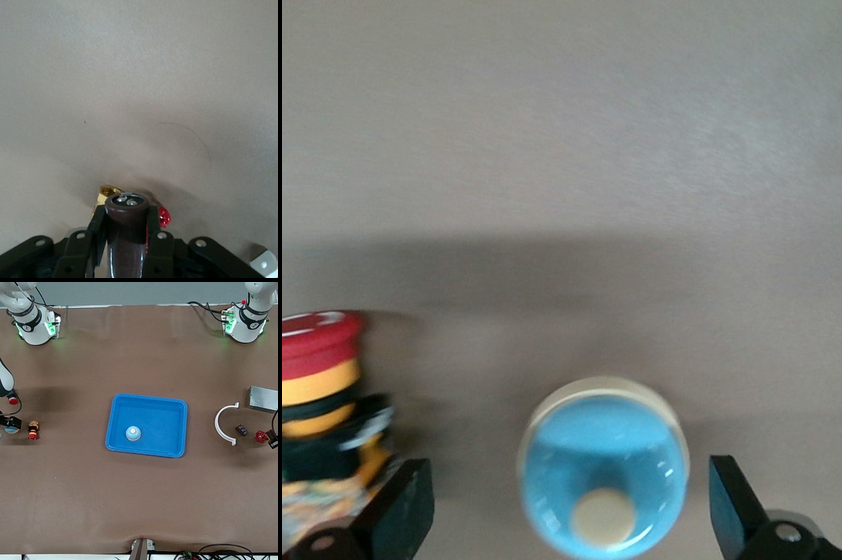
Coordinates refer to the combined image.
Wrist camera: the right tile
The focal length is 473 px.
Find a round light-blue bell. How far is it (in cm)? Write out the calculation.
Location: (601, 484)
Edge pixels: (521, 457), (686, 485)
Apparent size = √((686 − 521)² + (485 − 457)²) = 167 px
True size ≈ 5.7 cm
Distance = focal length × true size / apparent size = 473 × 5.7 / 167 = 16.1 cm
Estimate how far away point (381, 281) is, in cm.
17.5
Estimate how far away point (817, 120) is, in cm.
16.4
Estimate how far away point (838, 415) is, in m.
0.183
